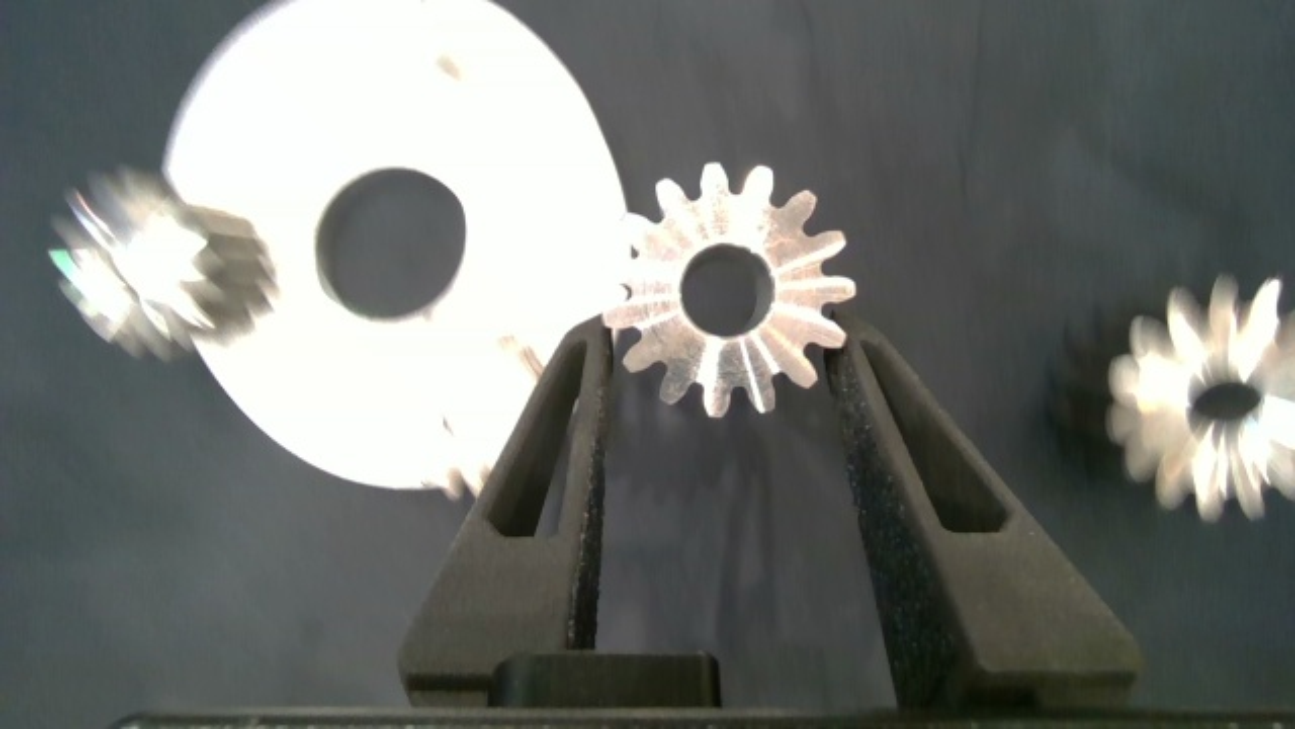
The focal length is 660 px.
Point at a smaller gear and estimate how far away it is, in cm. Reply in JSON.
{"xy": [164, 264], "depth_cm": 17.0}
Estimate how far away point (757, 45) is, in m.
0.177
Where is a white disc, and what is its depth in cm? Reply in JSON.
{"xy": [349, 90], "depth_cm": 18.6}
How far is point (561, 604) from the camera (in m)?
0.068
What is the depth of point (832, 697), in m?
0.194
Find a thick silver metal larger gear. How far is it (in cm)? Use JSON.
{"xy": [725, 219], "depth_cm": 10.7}
